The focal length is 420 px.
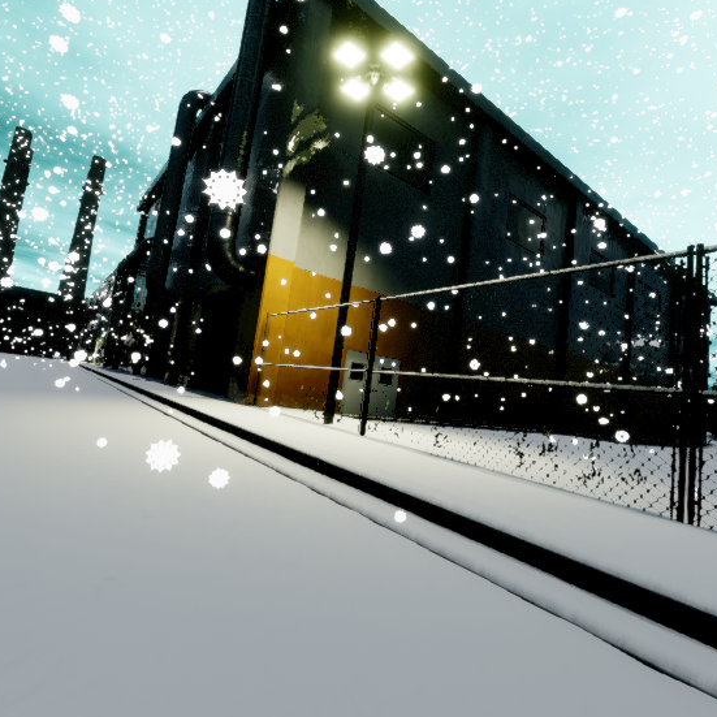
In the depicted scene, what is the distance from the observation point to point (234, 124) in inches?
558

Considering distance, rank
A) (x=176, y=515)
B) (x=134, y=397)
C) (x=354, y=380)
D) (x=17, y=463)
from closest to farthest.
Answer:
(x=176, y=515), (x=17, y=463), (x=134, y=397), (x=354, y=380)

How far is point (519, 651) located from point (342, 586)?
1.02 m

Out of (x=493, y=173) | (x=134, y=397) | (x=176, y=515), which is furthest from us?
(x=493, y=173)

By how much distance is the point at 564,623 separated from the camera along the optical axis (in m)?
2.51

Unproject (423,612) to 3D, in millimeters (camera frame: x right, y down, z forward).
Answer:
(373, 1445, 2458)

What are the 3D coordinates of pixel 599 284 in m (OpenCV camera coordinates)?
(17.36, -5.46, 29.84)

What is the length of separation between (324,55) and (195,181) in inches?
553

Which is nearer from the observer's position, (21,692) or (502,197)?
(21,692)

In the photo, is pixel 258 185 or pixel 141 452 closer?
pixel 141 452

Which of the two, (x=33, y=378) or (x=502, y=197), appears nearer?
(x=33, y=378)

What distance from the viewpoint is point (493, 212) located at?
71.6ft

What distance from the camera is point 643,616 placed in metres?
2.59

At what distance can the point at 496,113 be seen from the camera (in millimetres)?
20174

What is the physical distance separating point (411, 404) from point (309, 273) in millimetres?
7339

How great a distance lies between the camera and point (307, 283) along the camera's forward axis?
15.0 m

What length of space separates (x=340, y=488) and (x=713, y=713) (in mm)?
3358

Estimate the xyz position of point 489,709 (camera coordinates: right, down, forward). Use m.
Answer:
(0.53, 1.41, 1.75)

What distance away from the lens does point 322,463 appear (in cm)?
547

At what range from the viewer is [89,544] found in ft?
8.92

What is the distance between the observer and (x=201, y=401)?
12594mm

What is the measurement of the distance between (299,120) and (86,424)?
1193cm

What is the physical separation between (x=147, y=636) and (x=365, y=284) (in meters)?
15.4
